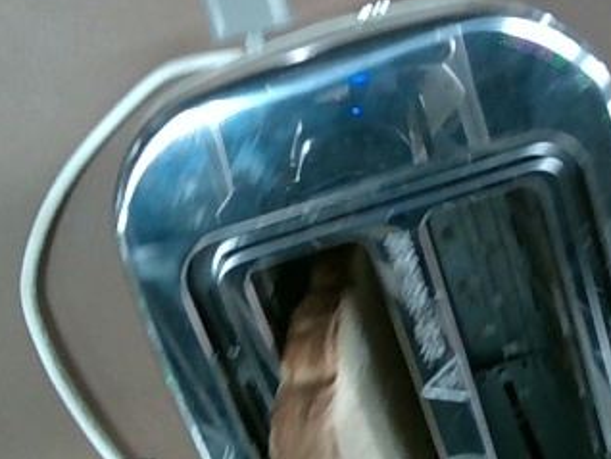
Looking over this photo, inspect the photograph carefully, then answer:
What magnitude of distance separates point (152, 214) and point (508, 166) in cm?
9.8

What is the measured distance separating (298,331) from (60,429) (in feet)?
0.839

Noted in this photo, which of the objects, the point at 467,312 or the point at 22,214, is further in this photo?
the point at 22,214

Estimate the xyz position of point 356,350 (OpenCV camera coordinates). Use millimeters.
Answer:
(17, 38, 235)

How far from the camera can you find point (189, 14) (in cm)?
36.9

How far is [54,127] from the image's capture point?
38.8 centimetres

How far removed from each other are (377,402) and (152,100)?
20.8 centimetres

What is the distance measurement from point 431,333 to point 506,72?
0.078m

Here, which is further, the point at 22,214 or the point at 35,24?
the point at 22,214

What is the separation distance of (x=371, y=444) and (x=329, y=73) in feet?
0.355

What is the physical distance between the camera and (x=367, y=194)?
205 millimetres

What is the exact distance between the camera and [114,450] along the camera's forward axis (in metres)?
0.438

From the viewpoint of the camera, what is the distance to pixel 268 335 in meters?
0.222

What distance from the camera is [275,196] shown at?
207 mm

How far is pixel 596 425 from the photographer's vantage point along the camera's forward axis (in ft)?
0.747

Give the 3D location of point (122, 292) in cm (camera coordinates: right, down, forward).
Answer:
(-9.4, 3.3, 41.3)

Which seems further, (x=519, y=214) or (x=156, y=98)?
(x=156, y=98)

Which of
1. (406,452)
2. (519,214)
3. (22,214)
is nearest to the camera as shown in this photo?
(519,214)

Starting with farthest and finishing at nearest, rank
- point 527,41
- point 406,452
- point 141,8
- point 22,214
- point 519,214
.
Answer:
point 22,214 > point 141,8 > point 406,452 > point 519,214 > point 527,41

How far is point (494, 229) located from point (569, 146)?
35 millimetres

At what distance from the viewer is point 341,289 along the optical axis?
0.817 ft

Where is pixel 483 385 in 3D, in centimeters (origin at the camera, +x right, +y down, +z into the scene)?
(5.5, 4.8, 22.6)

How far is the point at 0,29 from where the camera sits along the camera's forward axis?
37.6 centimetres
